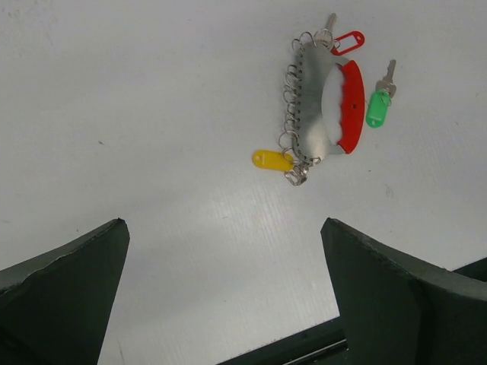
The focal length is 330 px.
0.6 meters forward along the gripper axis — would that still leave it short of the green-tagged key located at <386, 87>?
no
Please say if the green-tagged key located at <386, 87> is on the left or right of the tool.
right
